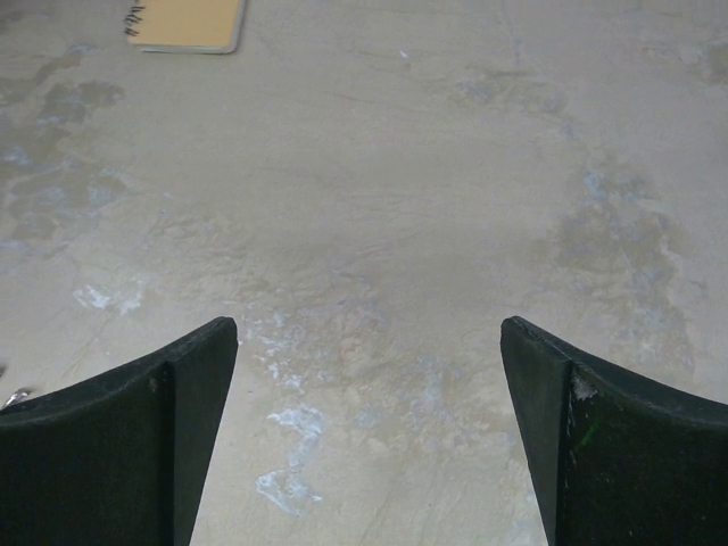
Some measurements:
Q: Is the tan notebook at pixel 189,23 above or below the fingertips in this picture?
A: The tan notebook at pixel 189,23 appears above the fingertips in the picture.
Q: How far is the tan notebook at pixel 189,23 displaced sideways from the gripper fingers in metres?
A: About 0.142 m to the left, I think.
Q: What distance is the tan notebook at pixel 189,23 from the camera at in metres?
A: Around 0.347 m.
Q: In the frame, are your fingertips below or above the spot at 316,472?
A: The fingertips appear above the spot at 316,472 in the frame.
